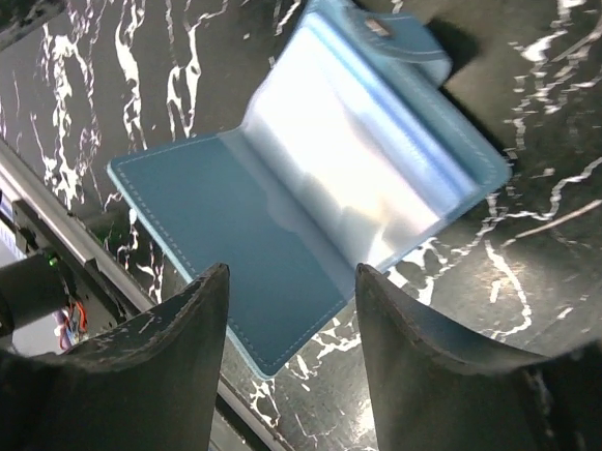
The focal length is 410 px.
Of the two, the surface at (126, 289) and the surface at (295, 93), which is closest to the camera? surface at (295, 93)
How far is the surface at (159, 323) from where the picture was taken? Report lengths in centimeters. 8.9
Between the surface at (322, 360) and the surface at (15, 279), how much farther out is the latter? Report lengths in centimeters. 13.1
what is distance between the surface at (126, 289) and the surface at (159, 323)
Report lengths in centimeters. 30.5
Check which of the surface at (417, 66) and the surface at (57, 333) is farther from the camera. surface at (57, 333)
